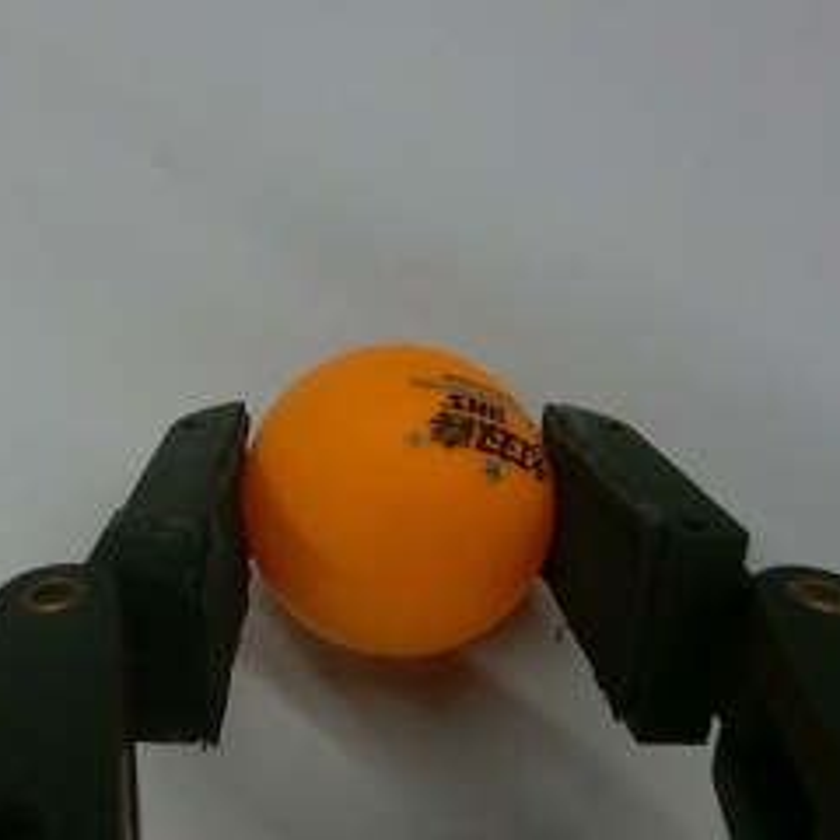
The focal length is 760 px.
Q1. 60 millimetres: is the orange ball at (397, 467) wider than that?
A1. No

